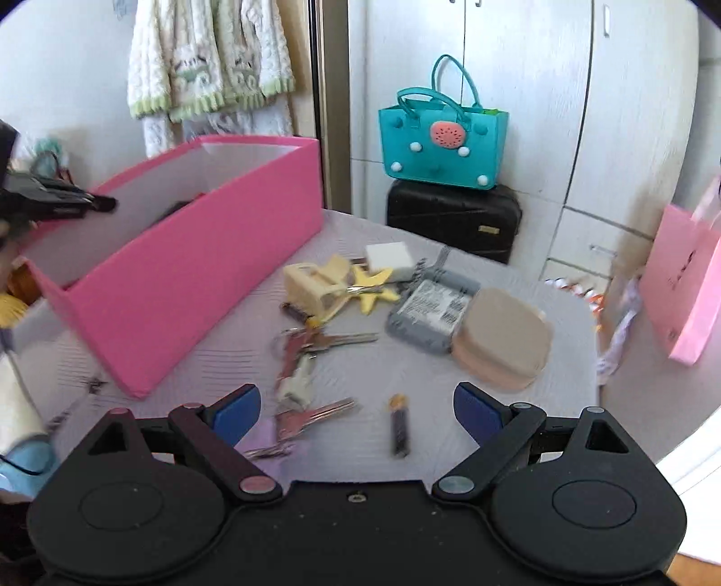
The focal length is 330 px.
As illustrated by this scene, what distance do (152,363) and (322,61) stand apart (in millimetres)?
1214

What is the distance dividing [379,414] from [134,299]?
184mm

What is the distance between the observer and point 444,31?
2.161 ft

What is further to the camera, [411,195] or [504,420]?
[411,195]

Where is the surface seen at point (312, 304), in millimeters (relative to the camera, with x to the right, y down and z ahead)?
(-37, -7, 276)

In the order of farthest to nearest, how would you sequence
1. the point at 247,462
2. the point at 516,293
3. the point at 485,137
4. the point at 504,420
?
the point at 485,137
the point at 516,293
the point at 504,420
the point at 247,462

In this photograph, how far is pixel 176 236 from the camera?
0.207 meters

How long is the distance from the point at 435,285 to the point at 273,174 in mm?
180

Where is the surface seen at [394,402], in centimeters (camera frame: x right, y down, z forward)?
(2.6, 6.0, 22.1)

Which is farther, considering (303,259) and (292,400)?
(303,259)

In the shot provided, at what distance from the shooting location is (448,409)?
8.59 inches

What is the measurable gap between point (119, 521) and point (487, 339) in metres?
0.224

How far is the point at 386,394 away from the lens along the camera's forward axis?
22.8cm

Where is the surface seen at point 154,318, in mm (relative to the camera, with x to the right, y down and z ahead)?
(-147, 3, 212)

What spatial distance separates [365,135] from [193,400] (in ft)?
3.333

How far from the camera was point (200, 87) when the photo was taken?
771mm

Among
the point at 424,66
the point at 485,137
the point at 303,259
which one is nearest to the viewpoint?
the point at 303,259

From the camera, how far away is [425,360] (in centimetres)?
24.9

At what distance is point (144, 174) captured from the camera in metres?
0.334

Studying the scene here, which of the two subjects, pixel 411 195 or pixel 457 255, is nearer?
pixel 457 255

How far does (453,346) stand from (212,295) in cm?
19.7

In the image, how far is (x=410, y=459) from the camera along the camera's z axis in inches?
7.55

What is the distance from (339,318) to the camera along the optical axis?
0.283m
